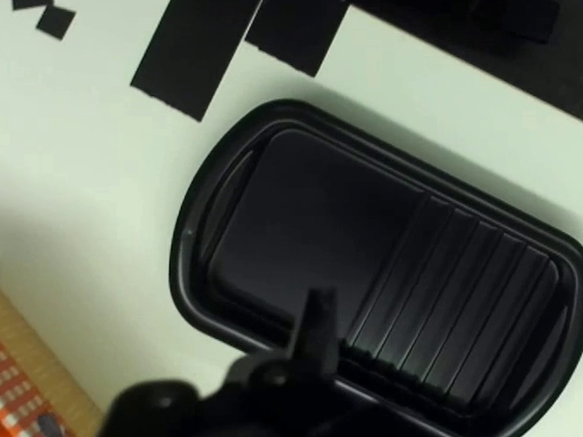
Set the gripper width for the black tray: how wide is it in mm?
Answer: 135 millimeters or so.
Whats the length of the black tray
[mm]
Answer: About 257 millimeters, I think.
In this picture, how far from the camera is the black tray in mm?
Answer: I'd say 412 millimeters.
